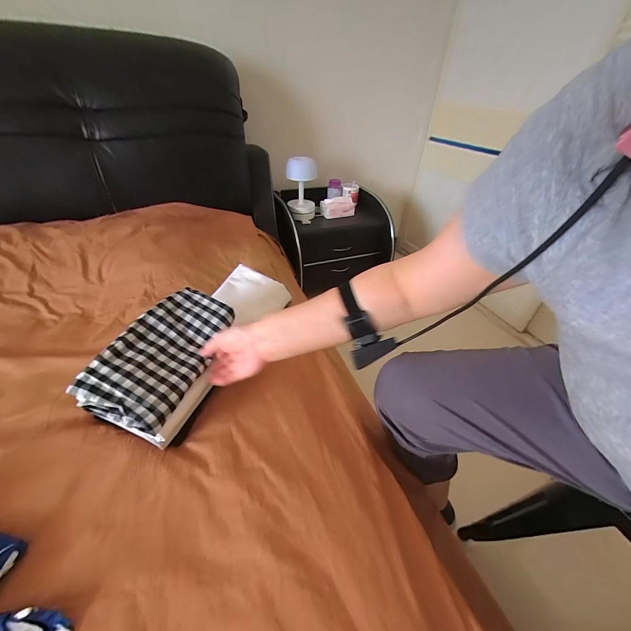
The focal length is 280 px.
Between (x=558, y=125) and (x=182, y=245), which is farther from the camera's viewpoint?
(x=182, y=245)

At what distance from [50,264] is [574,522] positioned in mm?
1258

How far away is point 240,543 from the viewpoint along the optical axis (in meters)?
0.36

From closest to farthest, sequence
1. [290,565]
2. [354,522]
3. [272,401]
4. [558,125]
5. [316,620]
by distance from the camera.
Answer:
[558,125] < [316,620] < [290,565] < [354,522] < [272,401]

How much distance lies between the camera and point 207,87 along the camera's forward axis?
929 millimetres

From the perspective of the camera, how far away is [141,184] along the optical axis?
3.154 ft

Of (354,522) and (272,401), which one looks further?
(272,401)

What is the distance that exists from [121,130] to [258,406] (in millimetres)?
980

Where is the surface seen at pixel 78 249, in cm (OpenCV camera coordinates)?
(-64.0, -17.9, 77.0)

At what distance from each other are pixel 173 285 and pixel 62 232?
356 millimetres

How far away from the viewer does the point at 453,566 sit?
0.46 metres

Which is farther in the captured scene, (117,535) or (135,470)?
(135,470)

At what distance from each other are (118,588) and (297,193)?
149.5 cm

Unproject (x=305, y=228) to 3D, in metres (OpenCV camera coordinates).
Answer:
(-0.044, -0.406, 1.324)

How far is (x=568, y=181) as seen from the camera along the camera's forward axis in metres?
0.18

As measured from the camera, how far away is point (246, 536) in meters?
0.36

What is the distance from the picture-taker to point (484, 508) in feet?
2.46

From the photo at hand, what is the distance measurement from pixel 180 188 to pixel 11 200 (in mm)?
473

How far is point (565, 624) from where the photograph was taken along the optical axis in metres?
0.77

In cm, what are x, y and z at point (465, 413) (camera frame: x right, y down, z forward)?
(23.3, 15.2, 44.2)

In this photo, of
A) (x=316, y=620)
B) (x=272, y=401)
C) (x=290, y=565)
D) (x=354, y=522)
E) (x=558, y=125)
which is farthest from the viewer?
(x=272, y=401)

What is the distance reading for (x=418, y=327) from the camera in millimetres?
416

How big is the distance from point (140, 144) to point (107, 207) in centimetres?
25.7
